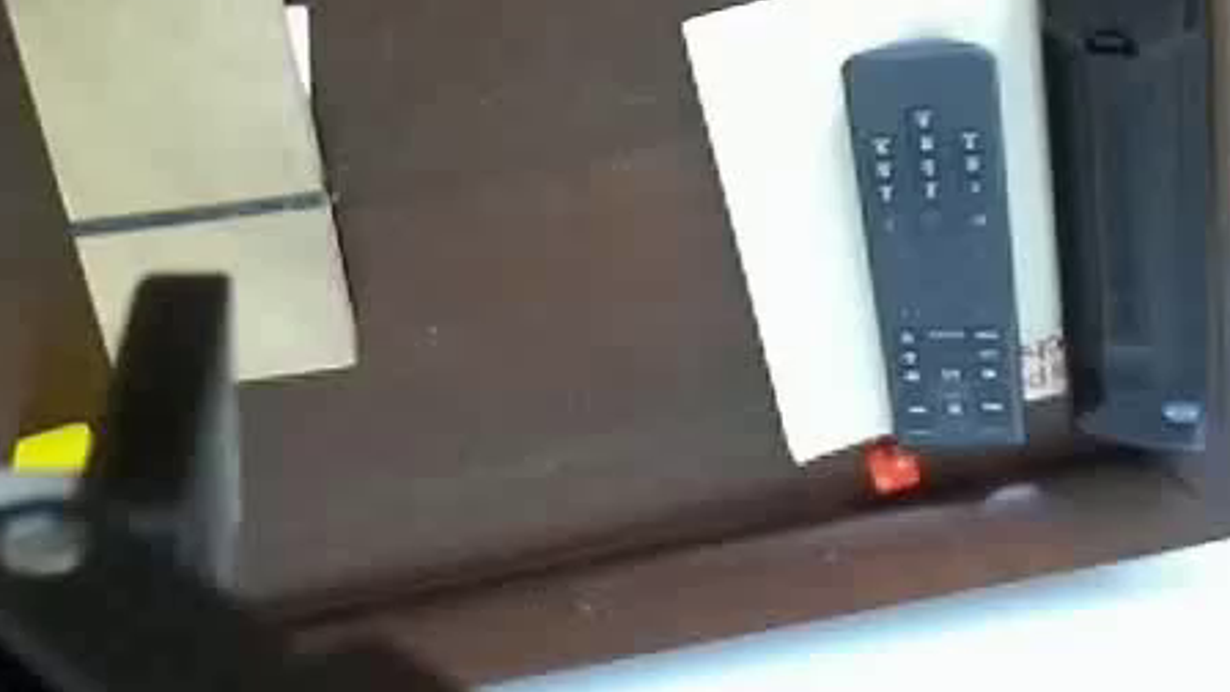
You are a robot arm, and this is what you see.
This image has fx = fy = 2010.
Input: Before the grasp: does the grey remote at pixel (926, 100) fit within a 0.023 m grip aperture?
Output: Nope.
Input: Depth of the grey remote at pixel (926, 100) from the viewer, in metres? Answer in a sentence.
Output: The depth of the grey remote at pixel (926, 100) is 0.601 m.
